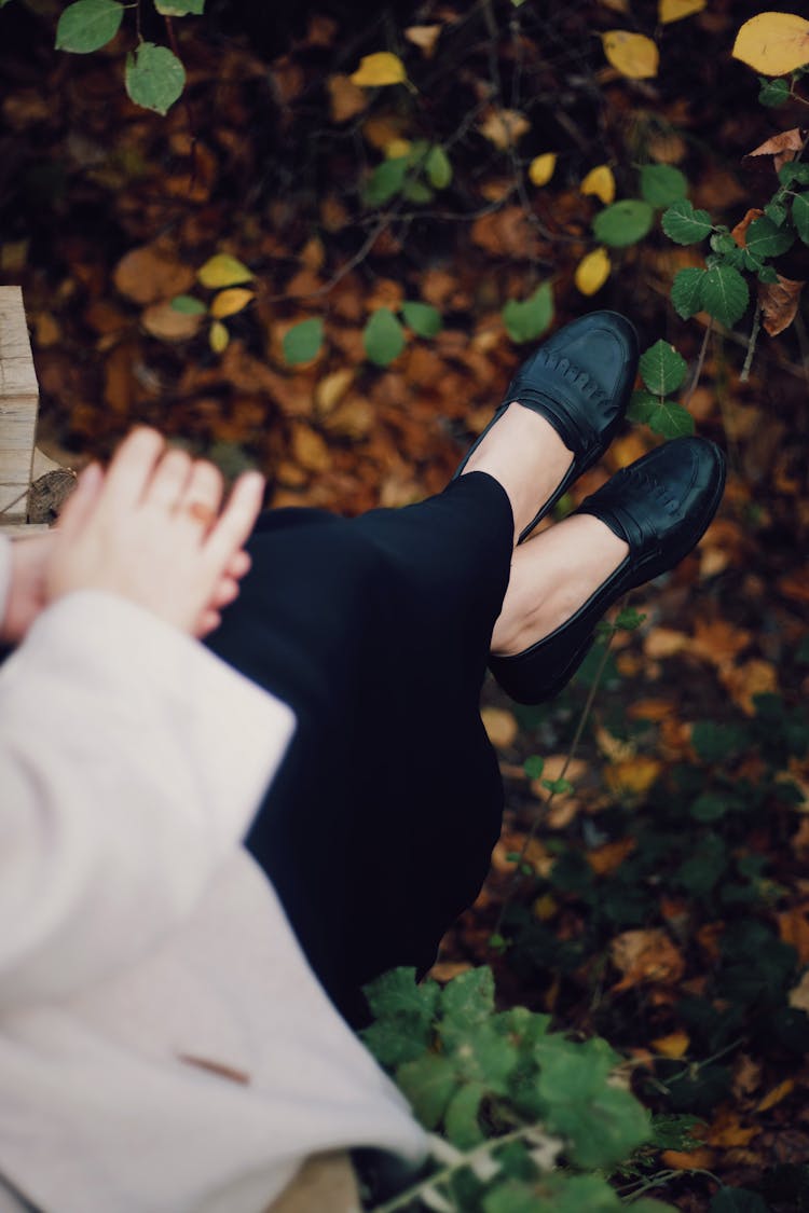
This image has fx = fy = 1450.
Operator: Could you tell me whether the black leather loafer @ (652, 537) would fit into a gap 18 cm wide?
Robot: yep
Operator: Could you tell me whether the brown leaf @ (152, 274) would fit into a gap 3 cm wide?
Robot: nope
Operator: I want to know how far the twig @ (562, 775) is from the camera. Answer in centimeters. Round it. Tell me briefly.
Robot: I'd estimate 105 cm.
